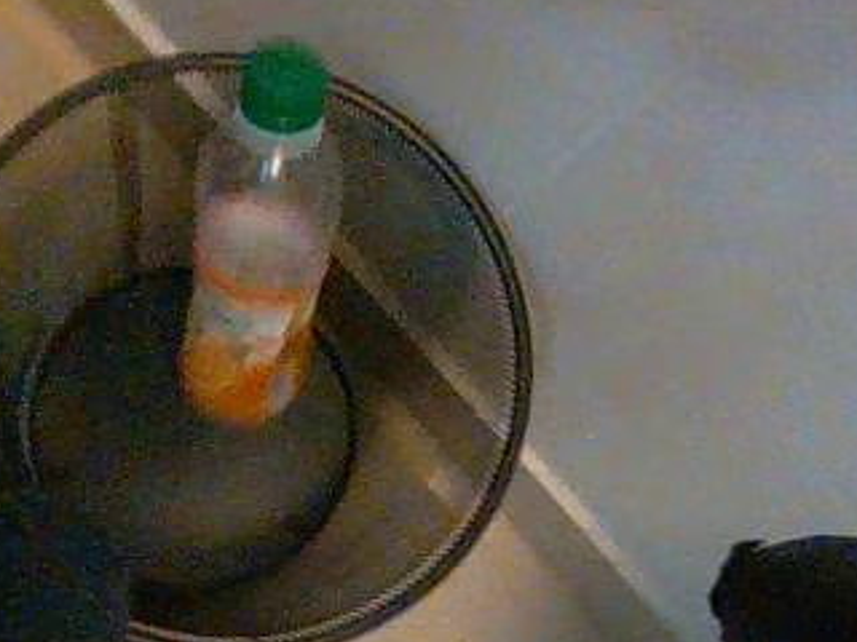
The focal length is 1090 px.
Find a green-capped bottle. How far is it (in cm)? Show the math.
Pixel: (253, 247)
Edge pixels: (194, 229), (332, 240)
Size in the image = √((332 - 194)² + (240 - 229)²) = 138 px
Actual size ≈ 5.8 cm
Distance = focal length × actual size / size in the image = 1090 × 5.8 / 138 = 45.8 cm
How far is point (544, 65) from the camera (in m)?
0.371
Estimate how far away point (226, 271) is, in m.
0.458
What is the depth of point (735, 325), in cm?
39.7
